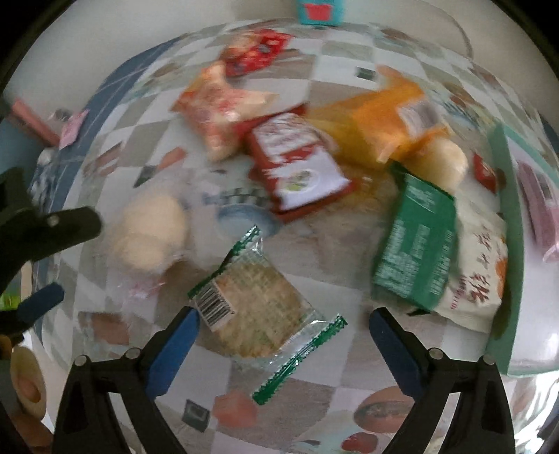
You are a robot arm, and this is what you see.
(1) How far off is the cracker packet @ (258, 307) from whoever took this picture?
[A] 7 cm [B] 10 cm
Solution: B
(2) I want to know how far the checked tablecloth @ (307, 390) is from the camera.
[A] 11 cm [B] 6 cm
Solution: A
(3) What is the depth value of the point at (381, 396)?
[A] 3 cm [B] 5 cm [C] 10 cm [D] 1 cm
Solution: C
